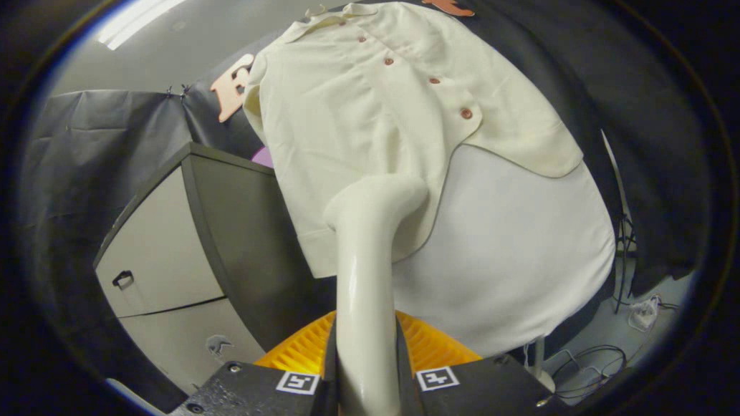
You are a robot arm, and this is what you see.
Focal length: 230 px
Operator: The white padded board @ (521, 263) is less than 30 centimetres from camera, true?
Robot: yep
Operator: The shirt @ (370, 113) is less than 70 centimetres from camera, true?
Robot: yep
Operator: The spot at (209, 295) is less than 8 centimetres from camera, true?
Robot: nope
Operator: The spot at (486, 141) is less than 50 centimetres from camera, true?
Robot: yep
